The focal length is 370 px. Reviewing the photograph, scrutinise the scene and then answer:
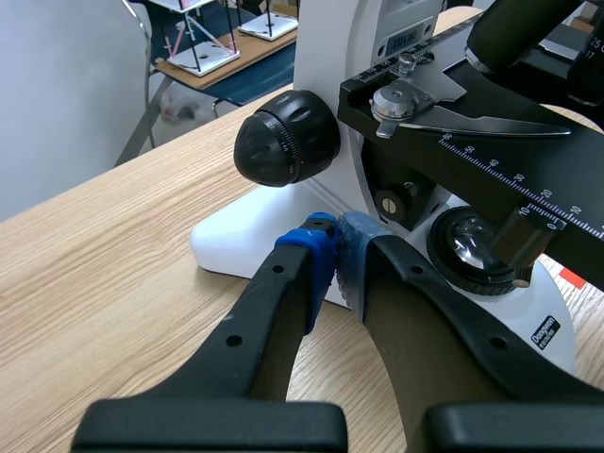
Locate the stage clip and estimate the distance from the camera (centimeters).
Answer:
(444,108), 15.0 centimeters

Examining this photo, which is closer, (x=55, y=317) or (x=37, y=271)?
(x=55, y=317)

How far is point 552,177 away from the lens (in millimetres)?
127

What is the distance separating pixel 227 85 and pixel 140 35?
1.556 ft

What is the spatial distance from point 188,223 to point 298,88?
18.3 centimetres

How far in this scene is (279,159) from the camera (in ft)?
0.693

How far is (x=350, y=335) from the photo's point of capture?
0.286 meters

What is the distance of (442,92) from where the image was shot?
156 mm

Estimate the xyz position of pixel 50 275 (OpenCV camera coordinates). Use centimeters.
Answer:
(-21.9, 3.6, 31.6)

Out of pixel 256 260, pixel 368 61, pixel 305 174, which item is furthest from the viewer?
pixel 256 260

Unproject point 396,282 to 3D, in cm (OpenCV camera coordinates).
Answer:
(2.3, 1.2, 9.3)

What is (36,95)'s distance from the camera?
1.036 m

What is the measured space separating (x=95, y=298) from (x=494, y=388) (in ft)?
1.042

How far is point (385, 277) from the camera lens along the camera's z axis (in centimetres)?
10.0

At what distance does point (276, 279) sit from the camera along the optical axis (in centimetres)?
9.0

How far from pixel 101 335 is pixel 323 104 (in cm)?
23.8

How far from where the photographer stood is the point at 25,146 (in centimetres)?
105.3

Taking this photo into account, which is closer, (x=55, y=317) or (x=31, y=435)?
(x=31, y=435)
